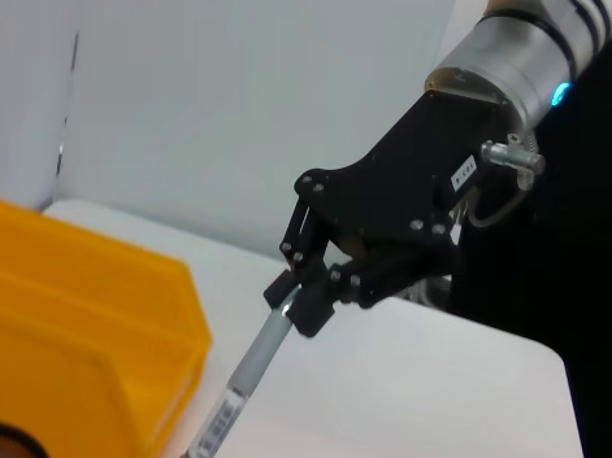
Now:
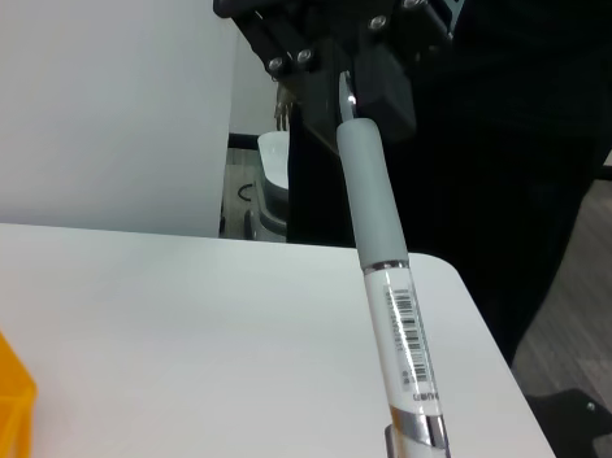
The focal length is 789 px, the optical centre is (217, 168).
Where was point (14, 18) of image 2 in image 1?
[245, 88]
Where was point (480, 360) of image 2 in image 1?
[557, 431]
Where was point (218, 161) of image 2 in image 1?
hidden
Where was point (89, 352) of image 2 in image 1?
[247, 340]
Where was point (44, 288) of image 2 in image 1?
[223, 290]
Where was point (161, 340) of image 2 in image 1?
[301, 347]
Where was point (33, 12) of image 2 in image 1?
[259, 86]
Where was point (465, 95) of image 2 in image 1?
out of view
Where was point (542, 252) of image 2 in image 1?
out of view
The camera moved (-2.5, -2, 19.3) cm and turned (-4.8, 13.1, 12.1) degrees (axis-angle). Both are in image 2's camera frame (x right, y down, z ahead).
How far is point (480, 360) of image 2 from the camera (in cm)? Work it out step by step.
Match in image 1: (557, 431)
Lens distortion: small
Without the rotation = (557, 431) rotated by (4.8, -13.1, -12.1) degrees = (391, 292)
Parallax in x = 391 - 480 = -89 px
Pixels from centre = 391 - 217 = 174 px
Depth = (focal length × move right - pixels from centre × move ahead) / parallax = (789 × (-2.5) - 174 × 19.3) / (-89) = (-1972.5 - 3358.2) / (-89) = -5330.7 / (-89) = 59.9 cm
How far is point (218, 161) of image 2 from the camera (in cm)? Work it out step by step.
Match in image 1: hidden, so can't triangulate
Depth by eye ≈ 74.1 cm
